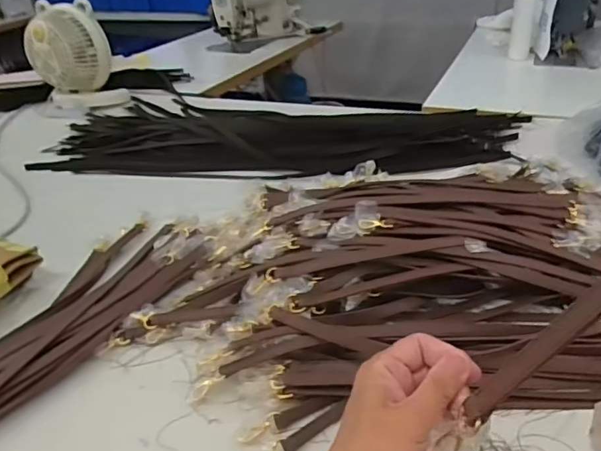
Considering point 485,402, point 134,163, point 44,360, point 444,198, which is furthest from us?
point 134,163

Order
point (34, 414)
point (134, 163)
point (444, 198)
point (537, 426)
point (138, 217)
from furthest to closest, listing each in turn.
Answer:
point (134, 163)
point (138, 217)
point (444, 198)
point (34, 414)
point (537, 426)

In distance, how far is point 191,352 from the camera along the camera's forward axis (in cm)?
67.4

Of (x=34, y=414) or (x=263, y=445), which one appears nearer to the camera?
(x=263, y=445)

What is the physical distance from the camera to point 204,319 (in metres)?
0.703

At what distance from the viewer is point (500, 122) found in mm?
1122

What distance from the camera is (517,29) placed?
1542mm

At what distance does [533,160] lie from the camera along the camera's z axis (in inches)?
38.21

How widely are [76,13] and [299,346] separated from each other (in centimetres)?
113.2

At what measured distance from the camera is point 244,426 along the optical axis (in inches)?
21.85

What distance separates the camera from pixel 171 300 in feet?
2.446

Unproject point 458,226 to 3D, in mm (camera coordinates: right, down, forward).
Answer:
(219, 1, 700)

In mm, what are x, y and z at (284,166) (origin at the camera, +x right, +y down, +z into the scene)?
(-29, -115, 1023)

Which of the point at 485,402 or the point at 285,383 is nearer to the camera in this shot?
the point at 485,402

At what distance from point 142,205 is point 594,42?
4.559ft

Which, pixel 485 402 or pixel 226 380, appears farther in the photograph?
pixel 226 380

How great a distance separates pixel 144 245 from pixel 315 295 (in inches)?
13.58

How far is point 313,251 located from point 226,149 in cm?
45.0

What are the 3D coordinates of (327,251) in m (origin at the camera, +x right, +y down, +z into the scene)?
(0.036, 0.034, 0.690)

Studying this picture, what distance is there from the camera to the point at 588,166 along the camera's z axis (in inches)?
37.80

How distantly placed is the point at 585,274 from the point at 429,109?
0.700m

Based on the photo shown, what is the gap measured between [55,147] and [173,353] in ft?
2.600

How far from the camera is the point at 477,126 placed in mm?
1085
